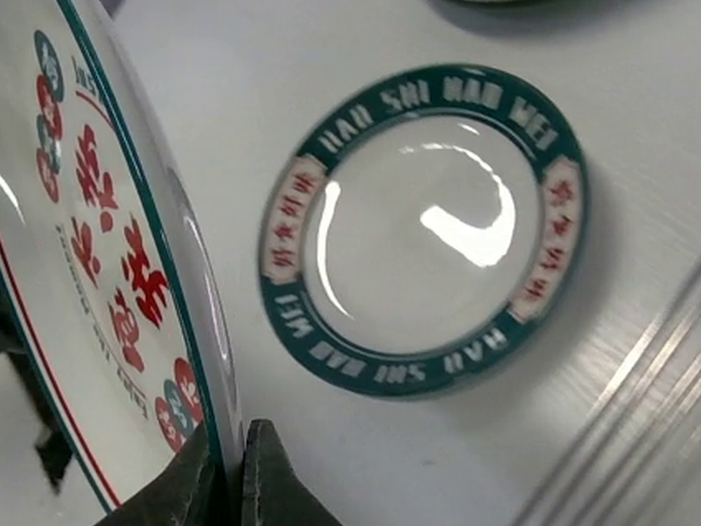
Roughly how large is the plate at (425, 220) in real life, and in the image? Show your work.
True size ≈ 19.7 cm
Edge pixels: (343, 387), (501, 71)
Apparent size = √((501 − 343)² + (387 − 71)²) = 353 px
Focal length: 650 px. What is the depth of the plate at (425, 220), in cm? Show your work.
Distance from the camera = focal length × true size / apparent size = 650 × 19.7 / 353 = 36.3 cm
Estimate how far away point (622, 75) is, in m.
0.36
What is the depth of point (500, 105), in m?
0.36
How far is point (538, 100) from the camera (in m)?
0.34
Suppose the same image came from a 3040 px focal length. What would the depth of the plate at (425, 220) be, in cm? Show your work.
Distance from the camera = focal length × true size / apparent size = 3040 × 19.7 / 353 = 169.7 cm
